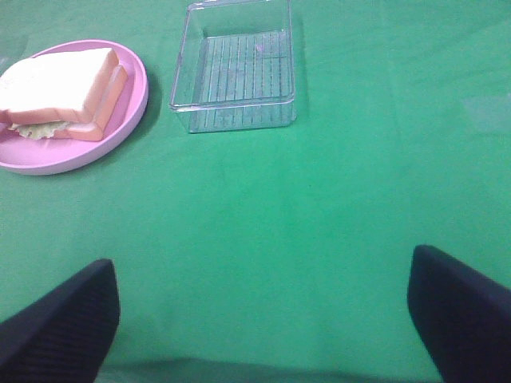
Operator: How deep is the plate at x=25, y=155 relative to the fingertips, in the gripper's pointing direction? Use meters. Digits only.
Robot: 0.330
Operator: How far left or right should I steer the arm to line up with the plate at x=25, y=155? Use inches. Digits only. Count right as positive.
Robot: -9.7
